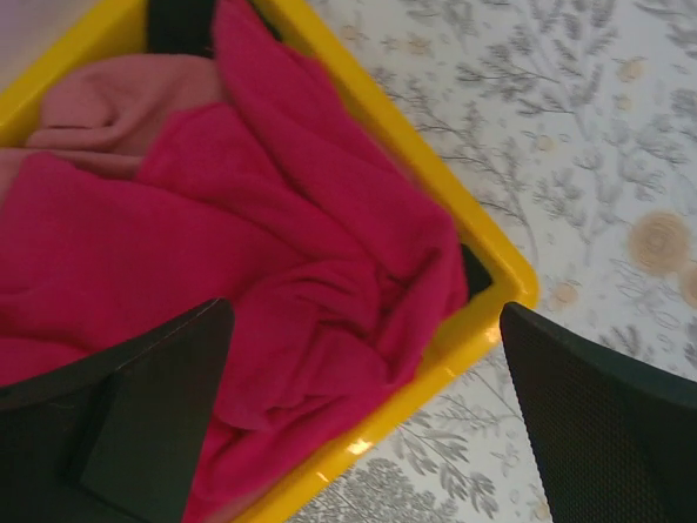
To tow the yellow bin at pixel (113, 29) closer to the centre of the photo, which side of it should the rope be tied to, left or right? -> right
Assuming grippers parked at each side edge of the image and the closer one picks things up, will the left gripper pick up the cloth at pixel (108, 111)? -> yes
